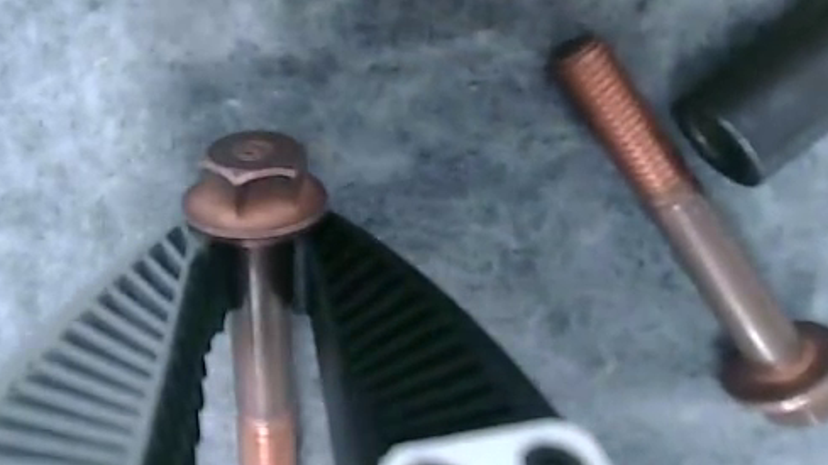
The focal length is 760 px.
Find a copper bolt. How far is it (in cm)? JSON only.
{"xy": [788, 369], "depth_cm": 13.2}
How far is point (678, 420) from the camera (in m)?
0.147
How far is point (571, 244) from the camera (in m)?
0.141
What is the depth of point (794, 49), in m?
0.121
